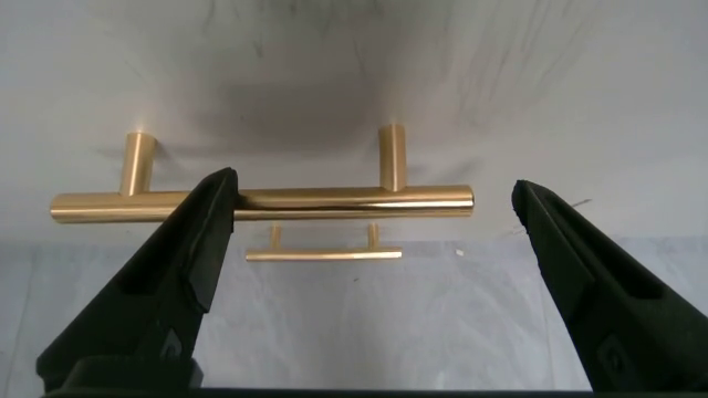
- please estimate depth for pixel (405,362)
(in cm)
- 51.2 centimeters
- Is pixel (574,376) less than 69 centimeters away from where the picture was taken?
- yes
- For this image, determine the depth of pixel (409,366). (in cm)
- 51.0 centimeters
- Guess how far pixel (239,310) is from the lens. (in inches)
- 21.3 inches
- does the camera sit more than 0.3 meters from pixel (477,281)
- yes
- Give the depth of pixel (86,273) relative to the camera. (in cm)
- 56.5 centimeters
